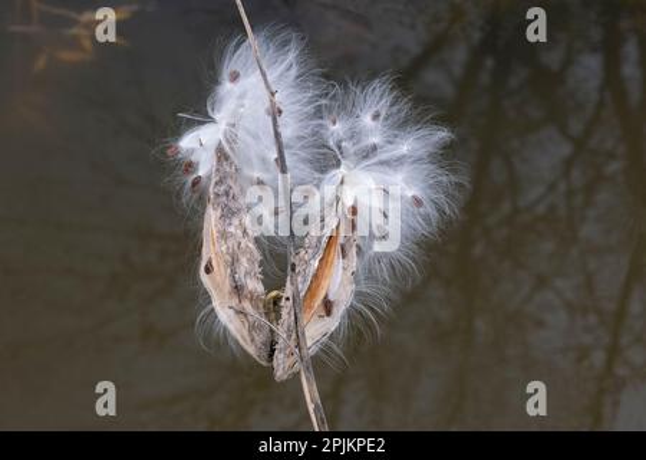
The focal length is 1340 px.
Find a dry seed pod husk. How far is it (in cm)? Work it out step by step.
Location: (234, 262)
Edge pixels: (217, 147), (260, 362)
Size in pixels = √((260 − 217)² + (362 − 147)²) = 219 px
Real size ≈ 9.0 cm
Distance from the camera = focal length × real size / size in pixels = 1340 × 9.0 / 219 = 55.1 cm
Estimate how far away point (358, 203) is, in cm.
55.7
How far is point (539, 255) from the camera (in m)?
0.65
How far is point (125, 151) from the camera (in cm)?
62.4
